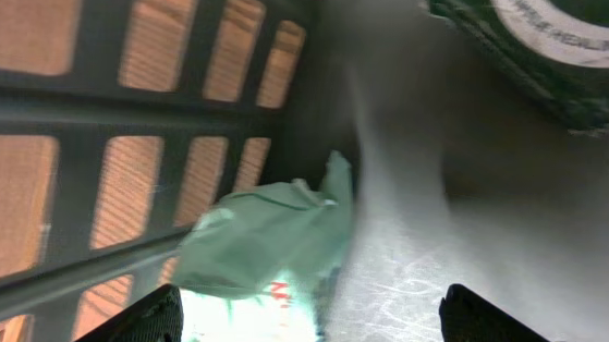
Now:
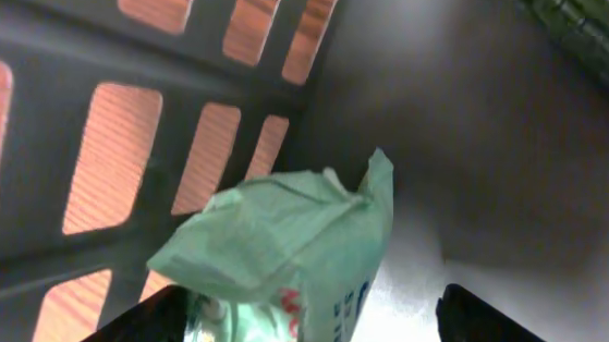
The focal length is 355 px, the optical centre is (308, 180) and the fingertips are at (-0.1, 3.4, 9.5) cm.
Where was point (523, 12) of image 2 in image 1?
[459, 35]
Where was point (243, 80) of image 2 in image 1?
[225, 114]
